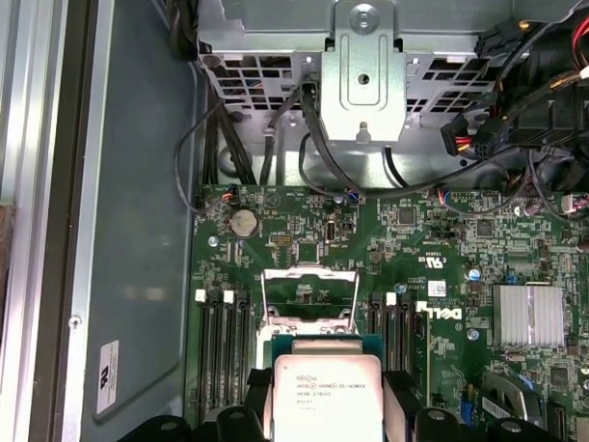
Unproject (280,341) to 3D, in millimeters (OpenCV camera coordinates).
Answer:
(-6, 48, 150)

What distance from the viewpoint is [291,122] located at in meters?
0.308

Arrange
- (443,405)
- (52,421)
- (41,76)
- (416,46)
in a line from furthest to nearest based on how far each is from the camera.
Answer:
(41,76) > (443,405) > (416,46) > (52,421)

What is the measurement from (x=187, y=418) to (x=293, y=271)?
0.134 meters

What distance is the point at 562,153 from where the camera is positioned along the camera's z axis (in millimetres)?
246

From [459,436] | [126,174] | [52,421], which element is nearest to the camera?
[459,436]

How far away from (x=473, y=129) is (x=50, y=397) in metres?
0.277

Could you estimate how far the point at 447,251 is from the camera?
28.4 centimetres

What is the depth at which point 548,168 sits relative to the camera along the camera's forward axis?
28.2 centimetres

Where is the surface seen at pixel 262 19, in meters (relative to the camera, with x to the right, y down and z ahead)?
(-0.019, -0.117, 0.223)

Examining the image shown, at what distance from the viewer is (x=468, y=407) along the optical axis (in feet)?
0.863

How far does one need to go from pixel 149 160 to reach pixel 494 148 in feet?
0.619

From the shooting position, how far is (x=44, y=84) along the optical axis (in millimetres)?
324

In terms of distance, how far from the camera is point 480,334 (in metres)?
0.276

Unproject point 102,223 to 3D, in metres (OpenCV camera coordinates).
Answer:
(-0.083, 0.001, 0.164)

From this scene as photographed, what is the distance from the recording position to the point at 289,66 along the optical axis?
0.239 metres

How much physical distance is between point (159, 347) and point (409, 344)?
17.3cm

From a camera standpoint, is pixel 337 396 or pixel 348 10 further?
pixel 348 10

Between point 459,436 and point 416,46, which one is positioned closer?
point 459,436

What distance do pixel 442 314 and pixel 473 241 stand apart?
5.9 centimetres

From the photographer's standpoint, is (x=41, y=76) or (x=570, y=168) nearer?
(x=570, y=168)

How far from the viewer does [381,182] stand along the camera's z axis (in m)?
0.304

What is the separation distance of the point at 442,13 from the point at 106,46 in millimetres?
181
